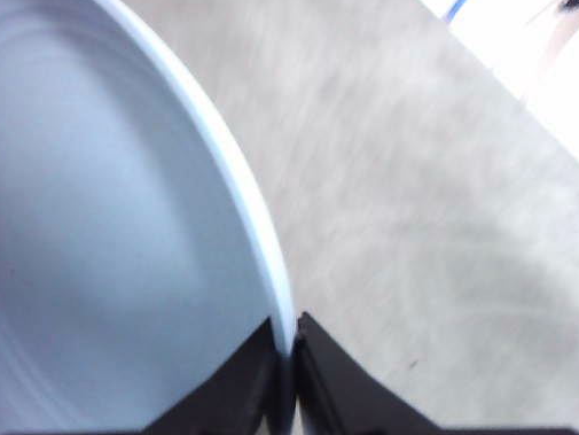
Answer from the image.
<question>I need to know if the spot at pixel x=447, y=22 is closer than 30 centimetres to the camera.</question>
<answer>No</answer>
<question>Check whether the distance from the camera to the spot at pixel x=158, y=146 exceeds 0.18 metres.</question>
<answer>No</answer>
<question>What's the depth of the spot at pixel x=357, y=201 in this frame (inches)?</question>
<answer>It's about 17.5 inches away.</answer>
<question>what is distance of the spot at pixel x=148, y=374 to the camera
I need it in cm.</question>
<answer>It's about 17.0 centimetres away.</answer>
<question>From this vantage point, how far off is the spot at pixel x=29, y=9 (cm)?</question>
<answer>Maybe 14.5 centimetres.</answer>
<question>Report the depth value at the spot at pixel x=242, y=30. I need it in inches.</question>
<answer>Depth: 19.4 inches.</answer>
